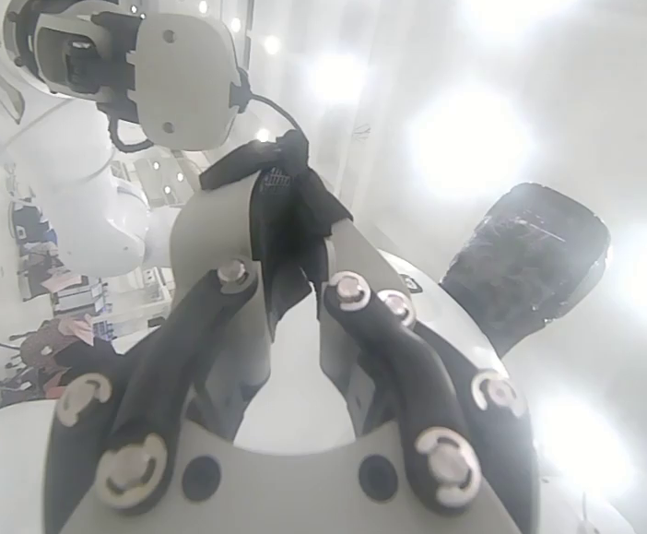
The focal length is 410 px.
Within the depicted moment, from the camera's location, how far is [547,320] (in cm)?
59.1

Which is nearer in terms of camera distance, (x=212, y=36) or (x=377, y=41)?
(x=212, y=36)

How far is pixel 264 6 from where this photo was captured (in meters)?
5.358

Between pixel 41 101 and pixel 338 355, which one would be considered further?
pixel 41 101

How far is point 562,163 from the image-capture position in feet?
12.305

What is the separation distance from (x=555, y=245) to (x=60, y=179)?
57.3cm

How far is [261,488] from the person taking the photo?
68mm

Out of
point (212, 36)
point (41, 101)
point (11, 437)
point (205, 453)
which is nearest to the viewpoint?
point (205, 453)

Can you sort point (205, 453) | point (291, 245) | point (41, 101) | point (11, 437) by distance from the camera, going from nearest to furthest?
point (205, 453)
point (291, 245)
point (41, 101)
point (11, 437)

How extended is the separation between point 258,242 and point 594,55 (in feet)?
14.317

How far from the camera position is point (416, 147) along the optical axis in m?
4.398

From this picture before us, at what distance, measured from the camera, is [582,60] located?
339.0 centimetres

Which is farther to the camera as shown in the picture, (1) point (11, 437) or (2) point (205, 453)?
(1) point (11, 437)

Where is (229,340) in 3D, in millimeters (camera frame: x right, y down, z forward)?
(-21, 14, 92)

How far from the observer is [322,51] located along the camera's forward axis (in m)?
4.889

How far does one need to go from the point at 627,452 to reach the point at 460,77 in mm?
3528

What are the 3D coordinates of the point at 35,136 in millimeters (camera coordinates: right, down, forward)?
(-221, -101, 288)

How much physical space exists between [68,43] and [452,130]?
14.313 ft

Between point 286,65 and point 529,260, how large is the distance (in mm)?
5686

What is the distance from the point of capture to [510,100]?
143.38 inches

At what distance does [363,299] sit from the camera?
0.094 metres

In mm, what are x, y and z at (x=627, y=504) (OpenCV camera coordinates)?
(2466, 1846, 4007)

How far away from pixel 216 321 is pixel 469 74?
14.493ft
